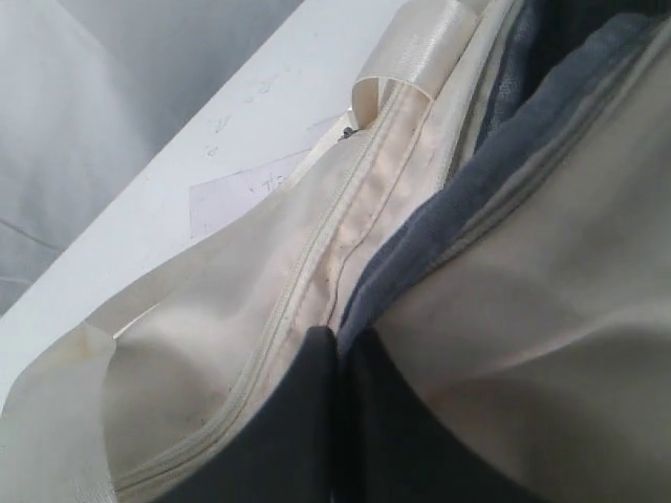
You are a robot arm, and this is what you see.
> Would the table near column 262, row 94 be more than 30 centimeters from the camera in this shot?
Yes
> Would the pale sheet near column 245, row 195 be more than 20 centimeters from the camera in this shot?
Yes
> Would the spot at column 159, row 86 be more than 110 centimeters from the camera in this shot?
No
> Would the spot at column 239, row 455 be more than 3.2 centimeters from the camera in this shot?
Yes
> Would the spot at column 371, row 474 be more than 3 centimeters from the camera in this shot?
Yes
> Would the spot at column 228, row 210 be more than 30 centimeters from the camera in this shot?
Yes
